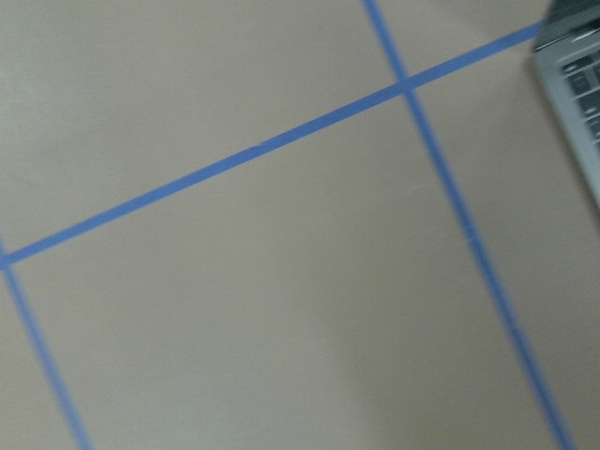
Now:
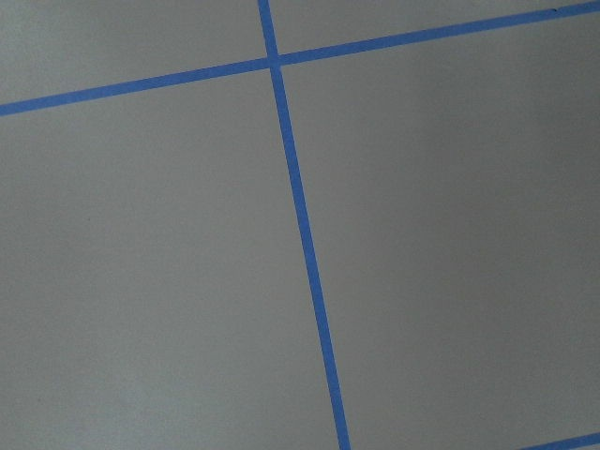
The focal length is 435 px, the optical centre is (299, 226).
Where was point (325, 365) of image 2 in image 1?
out of view
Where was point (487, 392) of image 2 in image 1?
out of view
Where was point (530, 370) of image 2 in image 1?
out of view
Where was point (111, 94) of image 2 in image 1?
out of view
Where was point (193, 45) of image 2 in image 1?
[25, 219]
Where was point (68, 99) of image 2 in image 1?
out of view
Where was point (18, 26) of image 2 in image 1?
out of view
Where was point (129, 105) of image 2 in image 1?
out of view
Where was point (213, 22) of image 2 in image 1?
[36, 194]
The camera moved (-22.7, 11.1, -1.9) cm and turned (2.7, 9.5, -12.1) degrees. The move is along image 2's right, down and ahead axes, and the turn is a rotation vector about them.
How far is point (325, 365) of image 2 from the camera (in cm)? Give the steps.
Match in image 1: out of view, so can't triangulate
Depth ≈ 39.7 cm
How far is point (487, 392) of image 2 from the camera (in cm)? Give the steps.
Match in image 1: out of view, so can't triangulate
Depth ≈ 40.1 cm
